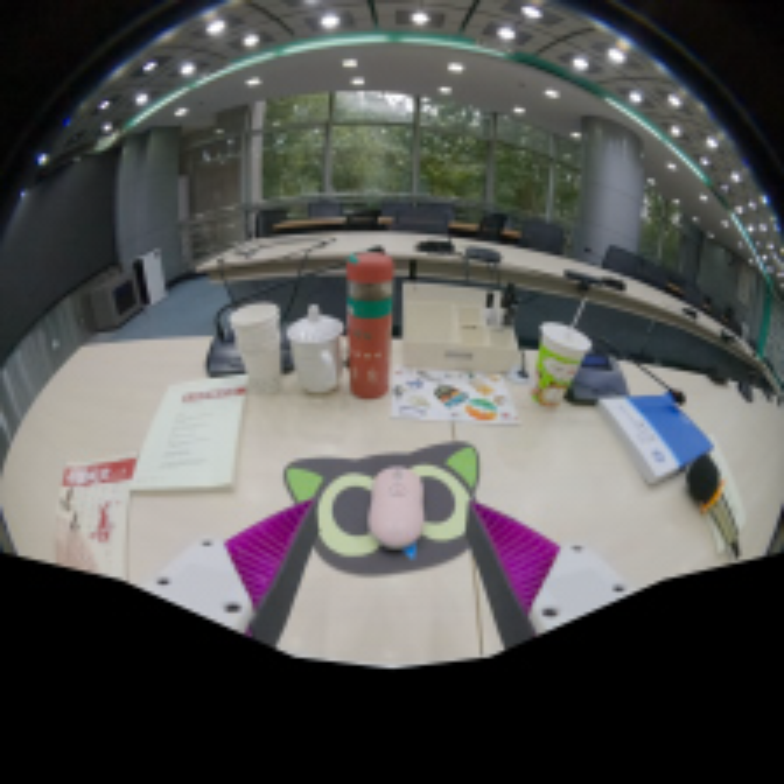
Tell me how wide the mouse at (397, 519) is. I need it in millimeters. 50
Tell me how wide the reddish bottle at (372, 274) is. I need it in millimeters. 59
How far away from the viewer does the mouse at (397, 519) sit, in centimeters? 28.3
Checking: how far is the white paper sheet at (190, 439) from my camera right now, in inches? 15.0
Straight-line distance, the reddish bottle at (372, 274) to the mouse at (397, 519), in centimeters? 29.7
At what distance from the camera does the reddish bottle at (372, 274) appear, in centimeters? 38.2
